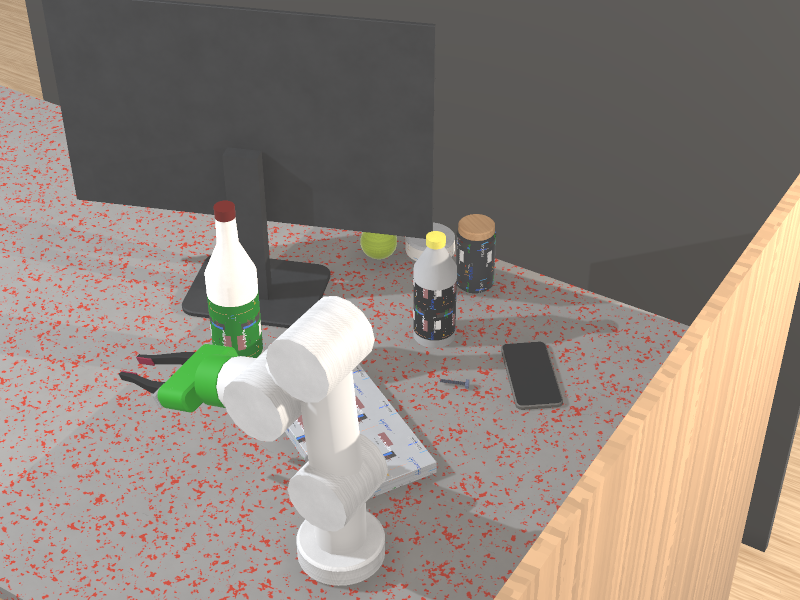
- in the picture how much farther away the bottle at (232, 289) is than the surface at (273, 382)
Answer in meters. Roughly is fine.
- roughly 0.4 m
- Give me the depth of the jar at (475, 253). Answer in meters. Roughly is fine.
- roughly 2.2 m
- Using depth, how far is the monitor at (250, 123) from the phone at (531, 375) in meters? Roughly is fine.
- roughly 0.6 m
